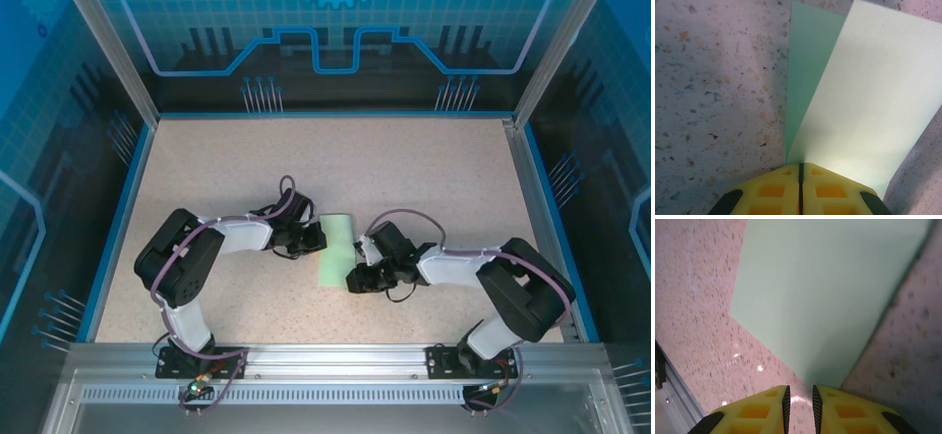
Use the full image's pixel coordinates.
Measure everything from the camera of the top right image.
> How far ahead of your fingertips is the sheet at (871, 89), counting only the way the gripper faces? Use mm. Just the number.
39
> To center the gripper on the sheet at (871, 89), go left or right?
right
